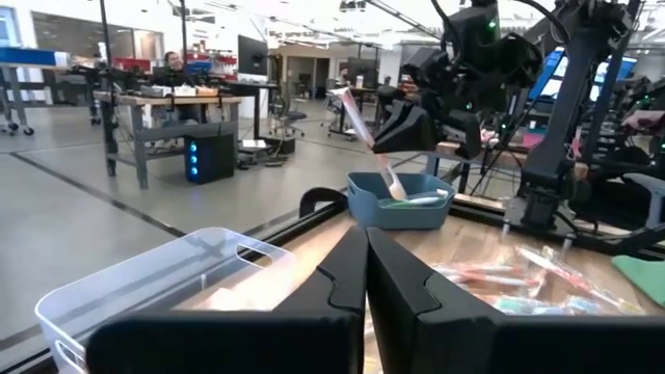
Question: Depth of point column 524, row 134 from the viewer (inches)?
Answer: ~72.3 in.

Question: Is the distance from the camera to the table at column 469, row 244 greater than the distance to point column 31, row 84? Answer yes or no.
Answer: No.

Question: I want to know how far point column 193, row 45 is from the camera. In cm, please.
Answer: ~512.8 cm.

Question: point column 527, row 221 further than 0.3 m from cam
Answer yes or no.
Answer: Yes.

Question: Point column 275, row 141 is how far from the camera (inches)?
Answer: ~184.6 in.

